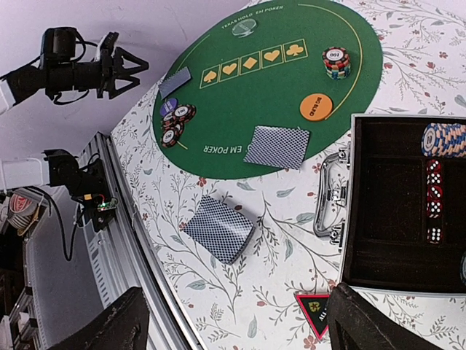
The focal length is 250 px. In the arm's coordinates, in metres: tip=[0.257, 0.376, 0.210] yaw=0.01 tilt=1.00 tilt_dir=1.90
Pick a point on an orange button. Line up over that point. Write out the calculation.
Orange button: at (316, 107)
Going straight down, the gripper lands at: (315, 291)
Offset right in the picture ≈ 0.041 m
Offset up in the picture ≈ 0.244 m
Picture right, in the arm's axes = (cos(yaw), sin(yaw)) = (cos(0.01), sin(0.01)) = (1.000, 0.010)
Picture up, in the arm's axes = (-sin(yaw), cos(yaw)) = (-0.010, 1.000)
Move = offset right × picture right + offset up × picture up = 0.041 × (1.000, 0.010) + 0.244 × (-0.010, 1.000) = (0.039, 0.244) m
New position = tip + move = (0.257, 0.376) + (0.039, 0.244) = (0.296, 0.620) m
Length of the move = √(0.039² + 0.244²) = 0.247 m
Already lined up (within 0.02 m)? 0.247 ≥ 0.02, so no
